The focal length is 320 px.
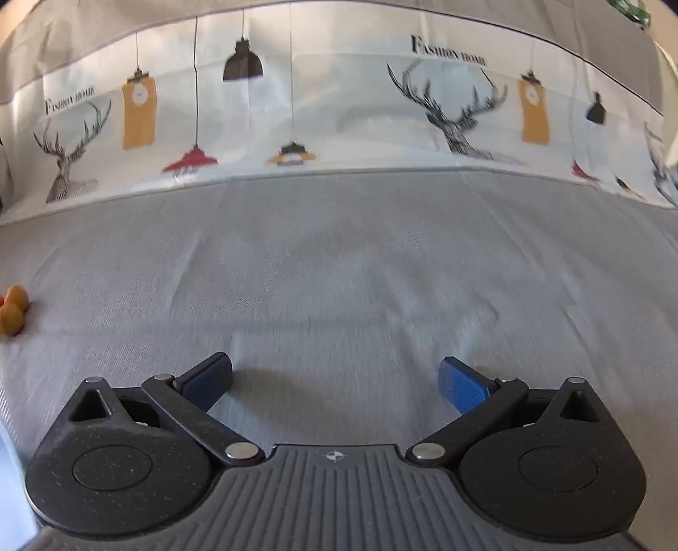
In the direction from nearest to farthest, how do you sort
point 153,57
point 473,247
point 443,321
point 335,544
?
point 335,544
point 443,321
point 473,247
point 153,57

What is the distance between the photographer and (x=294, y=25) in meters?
0.255

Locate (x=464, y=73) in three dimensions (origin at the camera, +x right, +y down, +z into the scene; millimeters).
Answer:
(151, -247, 290)

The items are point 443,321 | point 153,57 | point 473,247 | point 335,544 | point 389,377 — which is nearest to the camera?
point 335,544

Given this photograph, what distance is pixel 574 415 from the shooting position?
6.7 cm

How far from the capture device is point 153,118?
0.293 meters

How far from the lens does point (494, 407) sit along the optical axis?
70 millimetres

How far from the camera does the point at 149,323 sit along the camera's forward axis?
0.185 meters

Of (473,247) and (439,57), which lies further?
(439,57)

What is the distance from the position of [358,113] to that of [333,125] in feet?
0.102

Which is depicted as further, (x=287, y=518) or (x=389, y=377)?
(x=389, y=377)

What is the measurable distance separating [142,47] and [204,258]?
294mm

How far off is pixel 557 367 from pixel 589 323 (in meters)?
0.057

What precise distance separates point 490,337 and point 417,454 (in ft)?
0.450

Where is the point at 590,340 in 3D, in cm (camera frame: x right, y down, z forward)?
(17.1, 3.8, 16.0)

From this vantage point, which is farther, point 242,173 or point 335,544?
point 242,173

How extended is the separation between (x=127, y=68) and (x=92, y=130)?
9.4 cm

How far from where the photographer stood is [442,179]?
318mm

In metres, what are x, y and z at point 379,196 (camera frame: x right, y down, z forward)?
(0.040, -0.082, 0.288)

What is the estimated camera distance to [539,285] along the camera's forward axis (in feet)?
0.656

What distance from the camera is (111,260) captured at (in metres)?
0.237

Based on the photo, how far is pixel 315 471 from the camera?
50mm

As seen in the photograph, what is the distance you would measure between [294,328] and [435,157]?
265 mm
